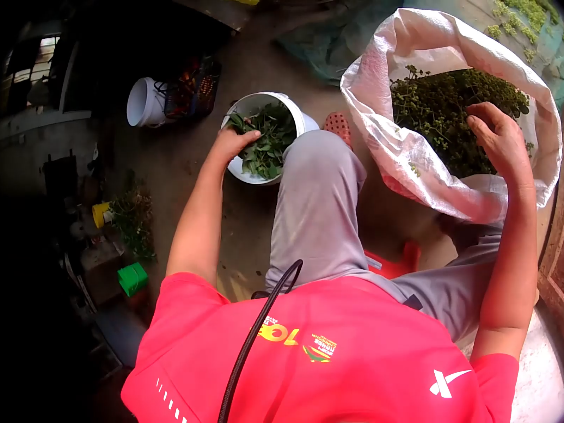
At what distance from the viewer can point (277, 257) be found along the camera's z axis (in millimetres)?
386

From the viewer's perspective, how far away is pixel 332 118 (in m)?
0.651

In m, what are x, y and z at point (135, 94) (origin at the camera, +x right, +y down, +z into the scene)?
(-0.705, -0.550, 0.736)

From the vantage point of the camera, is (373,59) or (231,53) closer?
(373,59)

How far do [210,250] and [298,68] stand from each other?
0.694 m

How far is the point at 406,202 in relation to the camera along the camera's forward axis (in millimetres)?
629

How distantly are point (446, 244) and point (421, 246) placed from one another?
121 millimetres

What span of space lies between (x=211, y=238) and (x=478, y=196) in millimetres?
426

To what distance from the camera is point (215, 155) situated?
0.392 metres

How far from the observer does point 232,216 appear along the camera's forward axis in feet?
3.292

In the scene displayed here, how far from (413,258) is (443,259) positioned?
0.373 ft

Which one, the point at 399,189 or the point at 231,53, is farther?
the point at 231,53

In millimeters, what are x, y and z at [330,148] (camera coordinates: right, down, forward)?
(68, -89, 291)

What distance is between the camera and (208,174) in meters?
0.379

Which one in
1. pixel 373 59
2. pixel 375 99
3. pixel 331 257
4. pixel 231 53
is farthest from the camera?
pixel 231 53

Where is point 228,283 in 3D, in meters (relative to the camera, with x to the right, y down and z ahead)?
(-0.297, 0.392, 1.113)

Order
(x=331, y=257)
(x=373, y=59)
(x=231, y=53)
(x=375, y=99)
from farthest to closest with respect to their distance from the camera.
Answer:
1. (x=231, y=53)
2. (x=331, y=257)
3. (x=375, y=99)
4. (x=373, y=59)

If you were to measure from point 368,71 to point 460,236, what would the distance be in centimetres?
42.8

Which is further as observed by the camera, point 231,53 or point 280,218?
point 231,53

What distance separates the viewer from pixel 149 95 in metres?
0.717

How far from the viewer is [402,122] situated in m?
0.370

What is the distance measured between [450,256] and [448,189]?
40.4 centimetres

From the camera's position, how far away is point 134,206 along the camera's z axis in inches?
46.80
